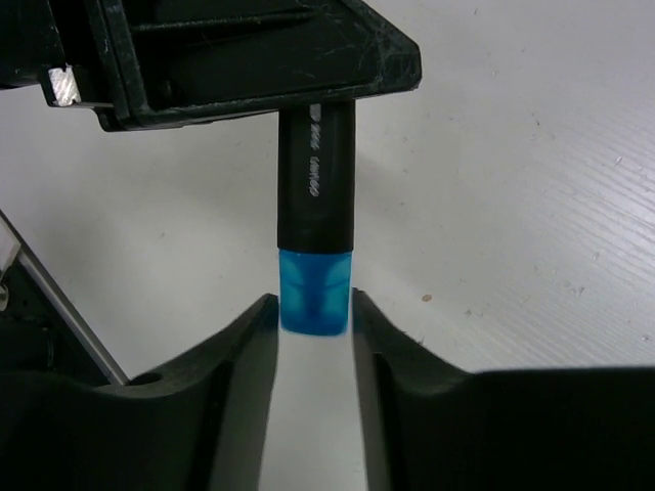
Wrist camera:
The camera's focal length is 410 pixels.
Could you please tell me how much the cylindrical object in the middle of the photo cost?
I'm sorry, but I can't tell its price from the photo.

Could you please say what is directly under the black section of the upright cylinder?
A translucent blue end

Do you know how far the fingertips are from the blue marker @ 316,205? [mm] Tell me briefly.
Around 38 millimetres to the blue marker @ 316,205.

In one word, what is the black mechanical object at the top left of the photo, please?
Gripper

